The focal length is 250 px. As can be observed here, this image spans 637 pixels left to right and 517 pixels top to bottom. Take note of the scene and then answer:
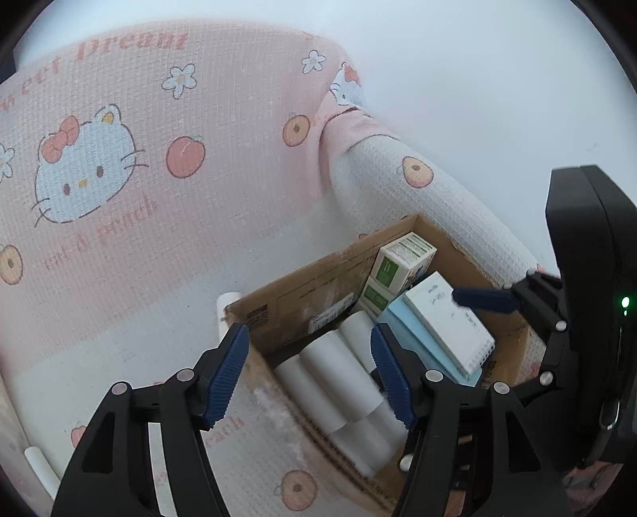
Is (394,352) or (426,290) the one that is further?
(426,290)

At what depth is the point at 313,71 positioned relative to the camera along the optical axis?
1.155ft

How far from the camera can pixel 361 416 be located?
0.205 m

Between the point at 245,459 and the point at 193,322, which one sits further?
the point at 193,322

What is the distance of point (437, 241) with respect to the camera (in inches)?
12.13

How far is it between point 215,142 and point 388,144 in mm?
268

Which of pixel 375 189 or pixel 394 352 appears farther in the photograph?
pixel 375 189

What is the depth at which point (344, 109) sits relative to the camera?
0.370 meters

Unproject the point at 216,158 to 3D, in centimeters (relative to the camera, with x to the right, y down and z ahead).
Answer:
(-15.0, -16.3, 32.9)

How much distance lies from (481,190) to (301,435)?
1.420 ft

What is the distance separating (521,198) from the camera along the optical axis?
11.38 inches

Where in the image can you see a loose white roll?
[224, 313]

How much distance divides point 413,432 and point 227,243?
387 millimetres

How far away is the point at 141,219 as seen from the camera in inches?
11.17

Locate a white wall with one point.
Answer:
(477, 80)

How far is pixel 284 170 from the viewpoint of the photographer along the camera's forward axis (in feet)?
1.363

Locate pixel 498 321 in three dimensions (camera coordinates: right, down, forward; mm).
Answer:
(252, 78, 264)

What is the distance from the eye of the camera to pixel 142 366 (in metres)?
0.262

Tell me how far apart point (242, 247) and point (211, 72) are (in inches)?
11.81
